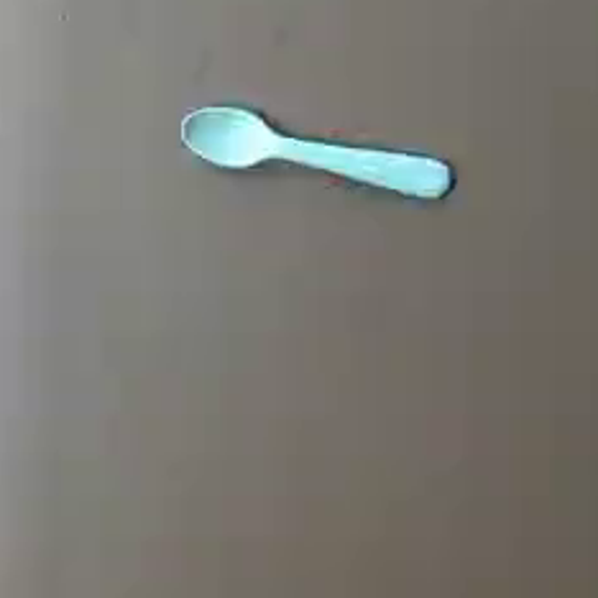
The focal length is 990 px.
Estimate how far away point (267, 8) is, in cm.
56.6
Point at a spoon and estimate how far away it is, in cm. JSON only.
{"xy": [228, 139], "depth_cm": 57.7}
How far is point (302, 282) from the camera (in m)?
0.592
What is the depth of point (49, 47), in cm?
57.4
